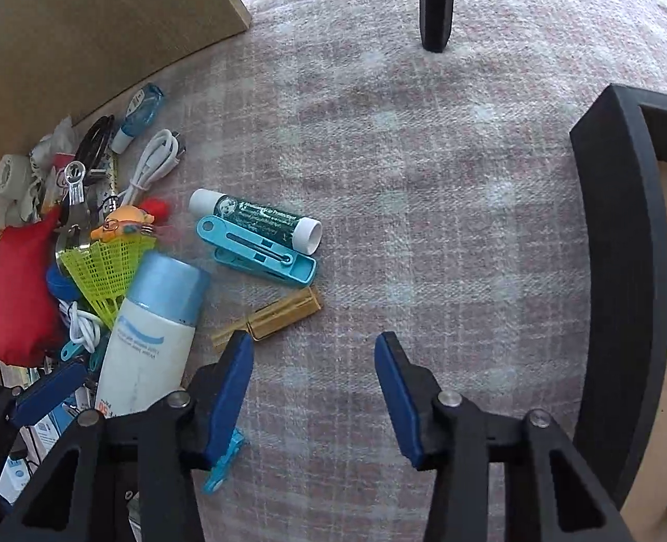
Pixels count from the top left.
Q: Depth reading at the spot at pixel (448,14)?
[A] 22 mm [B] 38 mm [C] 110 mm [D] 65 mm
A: C
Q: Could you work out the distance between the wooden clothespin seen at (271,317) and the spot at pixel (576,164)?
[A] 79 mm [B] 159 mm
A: B
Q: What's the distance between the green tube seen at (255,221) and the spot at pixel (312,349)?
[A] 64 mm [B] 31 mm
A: A
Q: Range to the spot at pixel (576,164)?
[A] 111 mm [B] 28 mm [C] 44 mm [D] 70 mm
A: A
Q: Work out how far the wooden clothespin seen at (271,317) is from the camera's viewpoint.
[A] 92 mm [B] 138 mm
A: B
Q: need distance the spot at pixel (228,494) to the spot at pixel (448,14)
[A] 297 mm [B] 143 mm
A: A
